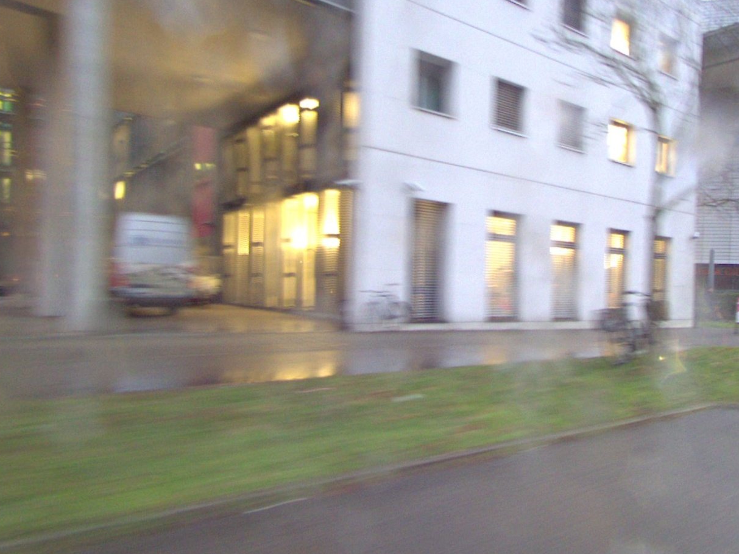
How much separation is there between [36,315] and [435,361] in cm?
1082

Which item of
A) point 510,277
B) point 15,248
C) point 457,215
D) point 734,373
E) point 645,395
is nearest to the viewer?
point 645,395

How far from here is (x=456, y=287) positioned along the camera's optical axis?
15.3m

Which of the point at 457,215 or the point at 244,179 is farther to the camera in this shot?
the point at 244,179

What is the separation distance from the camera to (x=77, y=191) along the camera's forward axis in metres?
11.4

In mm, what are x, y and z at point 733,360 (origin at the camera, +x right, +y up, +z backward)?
(6581, -1437, -10358)

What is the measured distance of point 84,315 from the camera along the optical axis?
11452 millimetres

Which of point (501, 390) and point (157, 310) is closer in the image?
point (501, 390)

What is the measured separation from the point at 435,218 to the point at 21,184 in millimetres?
14378

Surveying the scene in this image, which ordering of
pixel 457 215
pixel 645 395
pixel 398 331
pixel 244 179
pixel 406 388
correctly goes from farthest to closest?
pixel 244 179 > pixel 457 215 > pixel 398 331 > pixel 645 395 > pixel 406 388

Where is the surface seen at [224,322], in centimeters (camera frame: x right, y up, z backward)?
(-334, -103, -1440)

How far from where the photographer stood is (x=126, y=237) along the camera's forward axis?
50.0ft

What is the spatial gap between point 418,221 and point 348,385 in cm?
925

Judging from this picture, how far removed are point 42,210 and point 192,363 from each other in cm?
945

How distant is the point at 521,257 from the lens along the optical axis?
16847mm

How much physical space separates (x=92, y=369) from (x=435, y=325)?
903 cm

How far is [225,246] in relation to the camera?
25.6 meters

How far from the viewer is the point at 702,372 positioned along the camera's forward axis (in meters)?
8.63

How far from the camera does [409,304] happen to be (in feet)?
50.4

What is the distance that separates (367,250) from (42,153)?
8158 millimetres

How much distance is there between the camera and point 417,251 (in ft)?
50.5

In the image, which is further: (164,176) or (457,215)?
(164,176)

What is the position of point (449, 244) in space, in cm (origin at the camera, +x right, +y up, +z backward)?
(208, 80, -1539)
